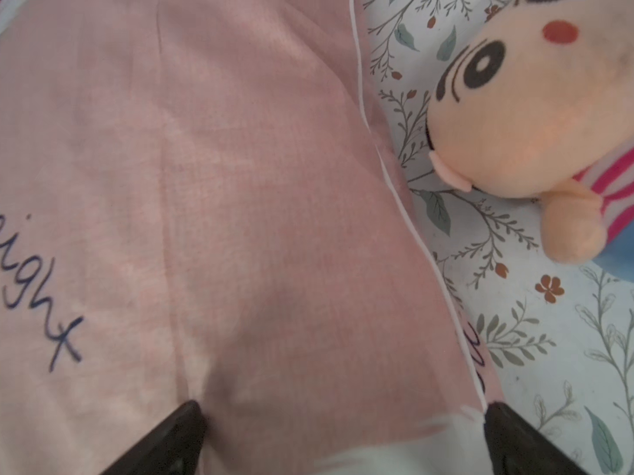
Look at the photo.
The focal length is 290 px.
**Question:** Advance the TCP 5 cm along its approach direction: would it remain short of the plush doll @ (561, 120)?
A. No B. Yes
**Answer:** B.

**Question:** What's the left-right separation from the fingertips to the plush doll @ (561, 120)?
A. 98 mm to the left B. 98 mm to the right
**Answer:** B.

